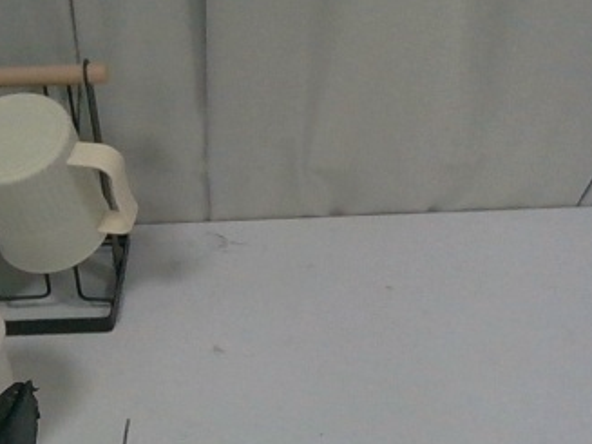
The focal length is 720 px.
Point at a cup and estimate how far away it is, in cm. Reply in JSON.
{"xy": [22, 165], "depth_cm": 42.2}
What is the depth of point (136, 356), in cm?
50.1
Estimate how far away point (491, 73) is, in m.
0.563
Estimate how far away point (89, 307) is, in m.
0.539
